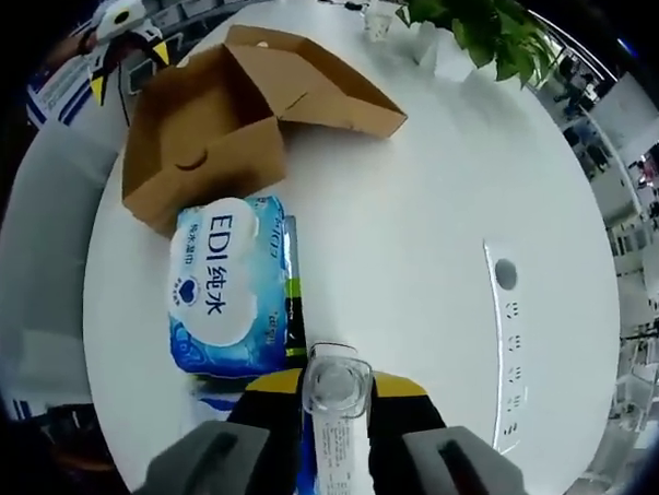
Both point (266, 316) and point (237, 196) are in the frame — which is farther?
point (237, 196)

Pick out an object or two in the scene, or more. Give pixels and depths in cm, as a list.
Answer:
- white strip (333, 456): 11.0 cm
- box (208, 126): 27.1 cm
- table (400, 246): 22.8 cm
- socket strip (506, 311): 21.0 cm

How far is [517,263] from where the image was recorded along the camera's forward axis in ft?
0.758

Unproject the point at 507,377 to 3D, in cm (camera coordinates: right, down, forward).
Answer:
(21.7, 15.3, 18.4)

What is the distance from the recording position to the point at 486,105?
34.9 centimetres

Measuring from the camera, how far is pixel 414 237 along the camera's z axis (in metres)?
0.232

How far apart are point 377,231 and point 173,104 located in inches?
16.34

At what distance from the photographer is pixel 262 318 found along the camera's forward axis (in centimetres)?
15.0

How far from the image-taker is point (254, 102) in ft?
0.752

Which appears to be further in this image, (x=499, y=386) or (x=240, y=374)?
(x=499, y=386)

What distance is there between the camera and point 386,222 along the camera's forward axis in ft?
0.773

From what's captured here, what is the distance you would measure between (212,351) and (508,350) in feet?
1.012

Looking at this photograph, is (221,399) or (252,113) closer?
(221,399)

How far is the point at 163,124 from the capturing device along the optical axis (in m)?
0.278

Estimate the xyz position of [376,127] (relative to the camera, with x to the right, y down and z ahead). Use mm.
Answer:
(51, -134, 228)

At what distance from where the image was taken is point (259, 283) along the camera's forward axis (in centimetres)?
15.3

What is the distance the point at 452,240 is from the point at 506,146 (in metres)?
0.273

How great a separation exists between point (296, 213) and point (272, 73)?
0.591ft
